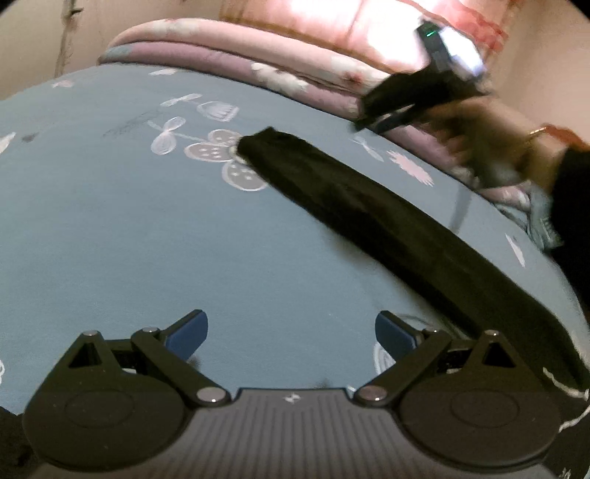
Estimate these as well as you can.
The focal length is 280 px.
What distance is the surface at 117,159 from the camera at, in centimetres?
about 30.2 cm
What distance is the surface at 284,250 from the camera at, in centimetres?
about 28.8 cm
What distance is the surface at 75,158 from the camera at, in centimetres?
about 27.4 cm
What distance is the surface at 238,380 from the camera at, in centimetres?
about 17.9 cm
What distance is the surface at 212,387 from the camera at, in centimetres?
about 6.4 cm
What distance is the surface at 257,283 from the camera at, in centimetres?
about 24.7 cm
